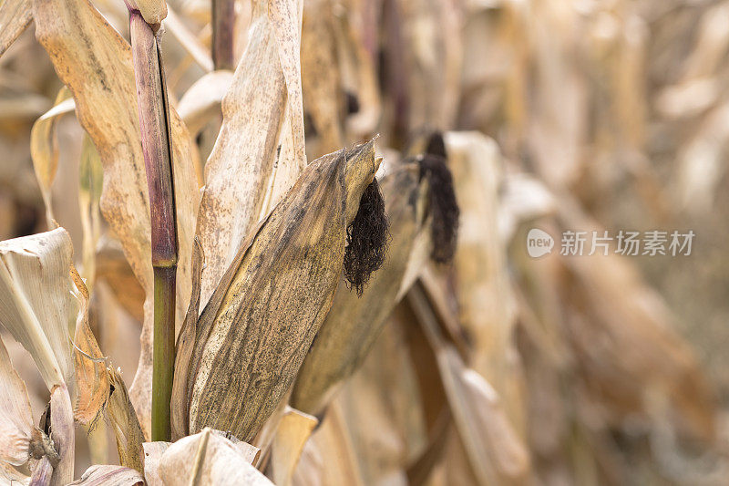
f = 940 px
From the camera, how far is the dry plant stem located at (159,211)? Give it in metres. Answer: 0.607 metres
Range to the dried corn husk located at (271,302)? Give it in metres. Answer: 0.603 metres
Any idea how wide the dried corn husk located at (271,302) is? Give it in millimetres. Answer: 68 millimetres
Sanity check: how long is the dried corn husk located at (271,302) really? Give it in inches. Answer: 8.6 inches
